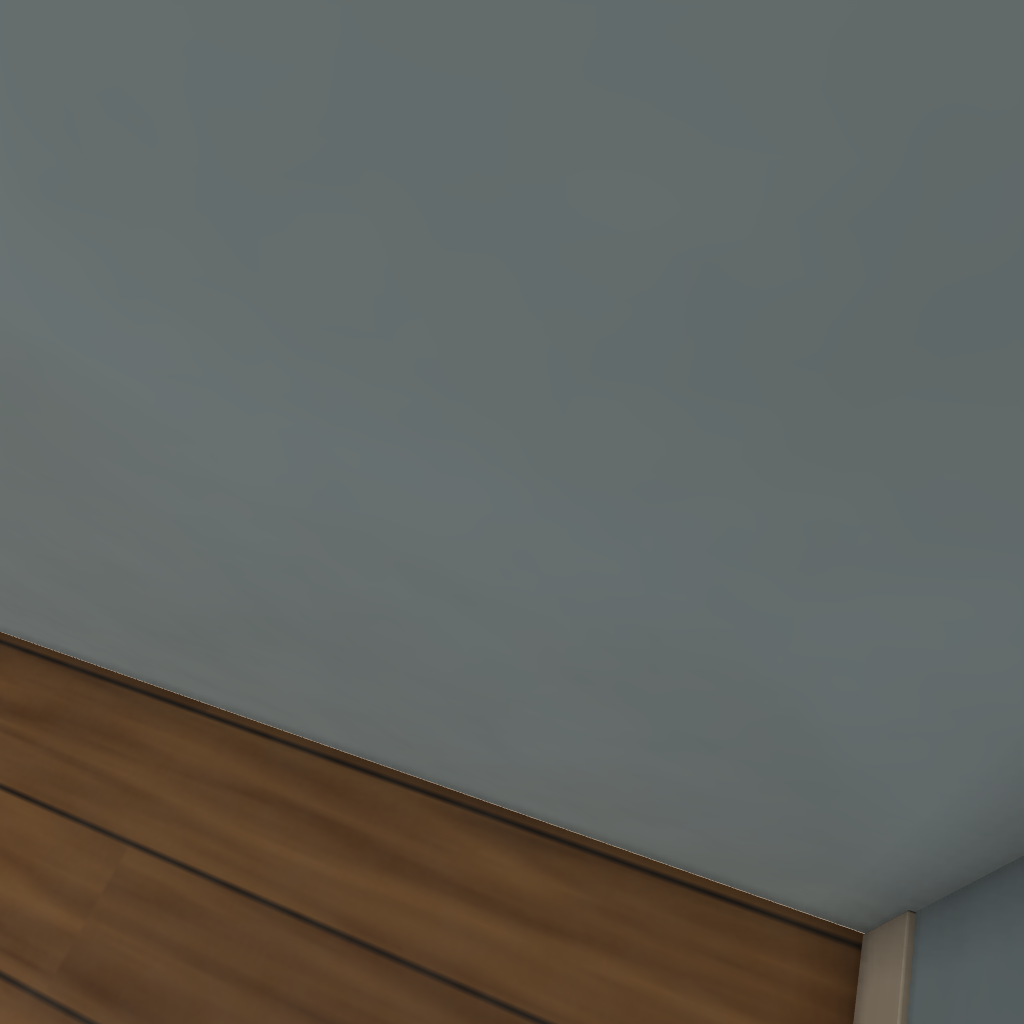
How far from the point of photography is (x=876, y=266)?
0.457 feet

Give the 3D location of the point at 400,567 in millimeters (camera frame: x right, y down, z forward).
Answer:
(-47, 23, 328)

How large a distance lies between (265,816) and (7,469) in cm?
44.2

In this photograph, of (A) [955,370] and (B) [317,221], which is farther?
(B) [317,221]

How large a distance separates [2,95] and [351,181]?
0.090m

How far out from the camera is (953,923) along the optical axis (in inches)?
16.53

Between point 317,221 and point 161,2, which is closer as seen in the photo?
point 161,2

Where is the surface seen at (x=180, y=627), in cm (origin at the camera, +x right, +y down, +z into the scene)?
(-23.8, 8.3, 55.8)

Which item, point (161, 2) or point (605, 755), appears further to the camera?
point (605, 755)

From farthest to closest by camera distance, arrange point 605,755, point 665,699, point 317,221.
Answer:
point 605,755 > point 665,699 > point 317,221

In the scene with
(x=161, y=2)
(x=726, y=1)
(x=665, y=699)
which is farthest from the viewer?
(x=665, y=699)

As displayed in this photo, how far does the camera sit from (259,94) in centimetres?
15.5

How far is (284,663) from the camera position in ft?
1.764

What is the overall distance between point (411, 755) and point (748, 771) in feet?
1.104

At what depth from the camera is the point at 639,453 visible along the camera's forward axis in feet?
0.681

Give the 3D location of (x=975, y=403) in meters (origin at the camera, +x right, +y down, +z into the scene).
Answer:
(0.093, -0.022, 0.156)

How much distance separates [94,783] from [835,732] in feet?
2.389

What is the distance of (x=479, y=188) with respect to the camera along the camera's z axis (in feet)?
0.510

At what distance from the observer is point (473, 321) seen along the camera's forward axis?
0.617ft

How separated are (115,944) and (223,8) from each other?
76.9 cm

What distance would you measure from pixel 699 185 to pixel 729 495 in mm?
92

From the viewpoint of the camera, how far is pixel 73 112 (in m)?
0.177

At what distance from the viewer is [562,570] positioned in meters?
0.278
